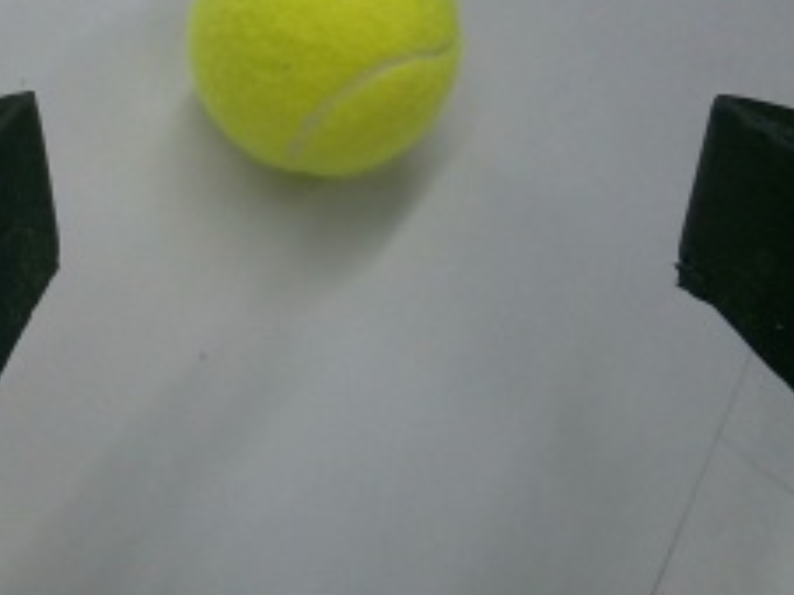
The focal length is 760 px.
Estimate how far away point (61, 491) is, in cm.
15.3
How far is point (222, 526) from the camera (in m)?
0.156
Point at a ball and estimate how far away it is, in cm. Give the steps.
Pixel: (327, 36)
Endpoints: (190, 38), (459, 38)
Span in pixels = 459 - 190 = 269 px
Physical span ≈ 6.2 cm
Depth = focal length · physical span / span in pixels = 760 · 6.2 / 269 = 17.5 cm
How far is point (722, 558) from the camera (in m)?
0.176
